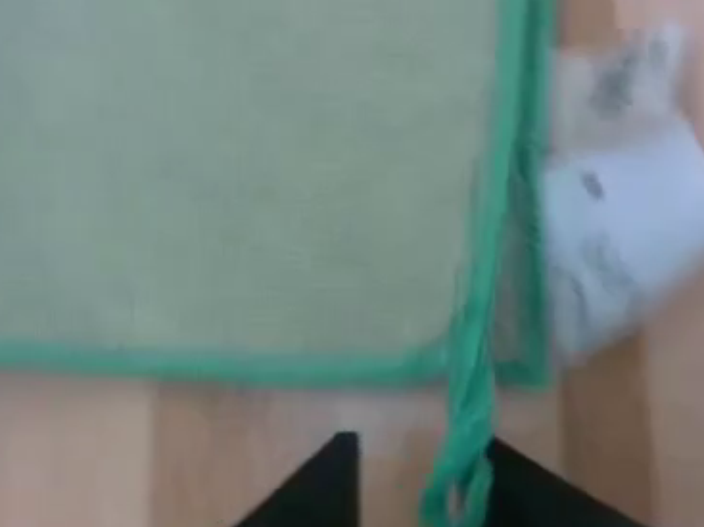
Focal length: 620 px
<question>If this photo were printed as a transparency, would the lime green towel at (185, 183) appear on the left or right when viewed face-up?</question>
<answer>Left</answer>
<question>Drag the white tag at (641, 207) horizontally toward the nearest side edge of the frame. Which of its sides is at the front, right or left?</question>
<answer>Right</answer>
